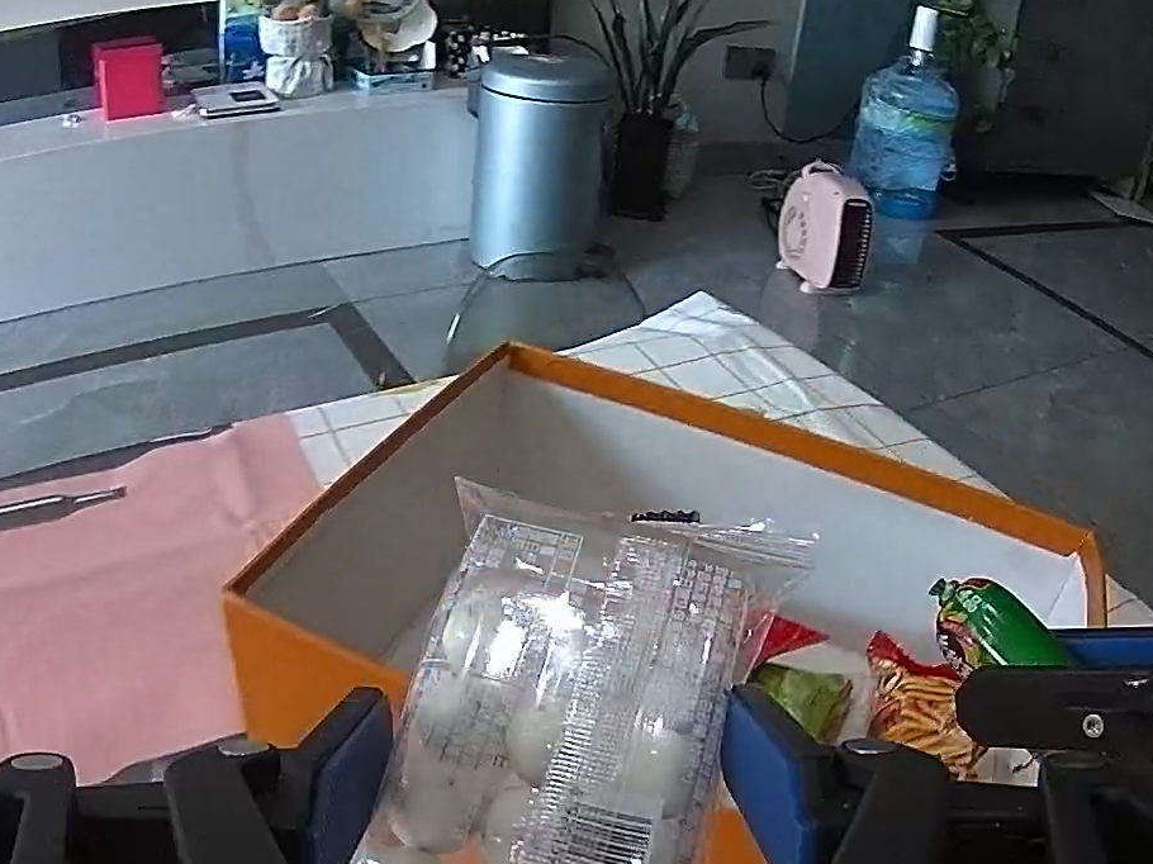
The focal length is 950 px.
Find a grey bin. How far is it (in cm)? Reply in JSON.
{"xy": [544, 108], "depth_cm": 156.0}
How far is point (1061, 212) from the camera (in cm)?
268.8
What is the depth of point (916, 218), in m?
2.336
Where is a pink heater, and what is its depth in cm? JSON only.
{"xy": [825, 217], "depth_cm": 175.1}
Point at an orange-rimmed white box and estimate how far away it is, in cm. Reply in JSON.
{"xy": [332, 611], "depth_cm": 35.3}
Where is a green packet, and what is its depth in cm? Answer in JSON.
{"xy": [817, 691], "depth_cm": 36.8}
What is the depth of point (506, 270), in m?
1.748
